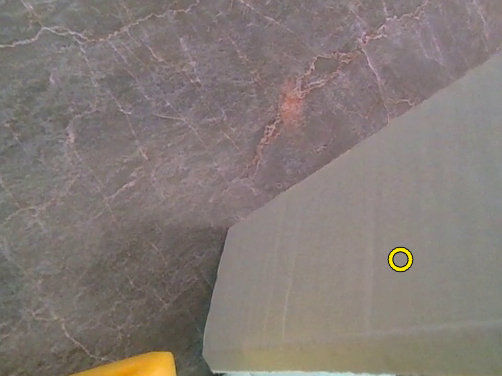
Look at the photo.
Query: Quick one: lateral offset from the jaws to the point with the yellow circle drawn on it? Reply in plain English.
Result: 0.7 inches to the right.
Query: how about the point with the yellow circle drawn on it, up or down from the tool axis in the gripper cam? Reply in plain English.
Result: Needs to go up.
